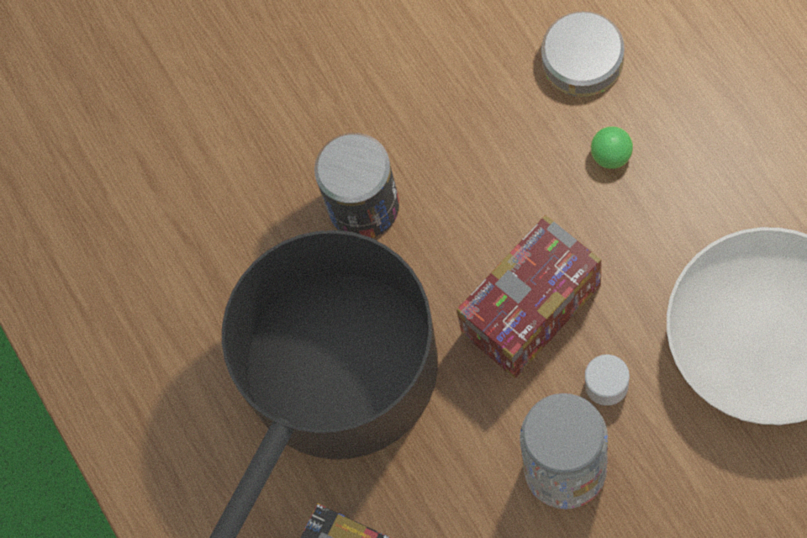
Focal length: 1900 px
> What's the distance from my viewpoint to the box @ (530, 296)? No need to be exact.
1.8 m
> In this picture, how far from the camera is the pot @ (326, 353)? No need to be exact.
1.9 m
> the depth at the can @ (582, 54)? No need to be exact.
1.9 m
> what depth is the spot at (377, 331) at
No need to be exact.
1.9 m
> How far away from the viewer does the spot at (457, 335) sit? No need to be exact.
1.9 m
